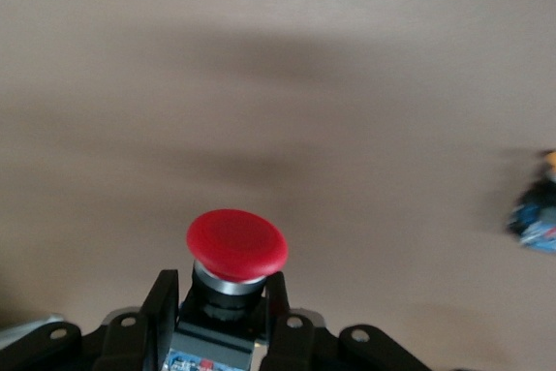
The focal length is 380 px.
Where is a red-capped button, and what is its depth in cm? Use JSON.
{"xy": [236, 243], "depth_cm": 13.5}
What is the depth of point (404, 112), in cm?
30.9
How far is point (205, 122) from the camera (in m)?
0.33
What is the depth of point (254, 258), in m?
0.13
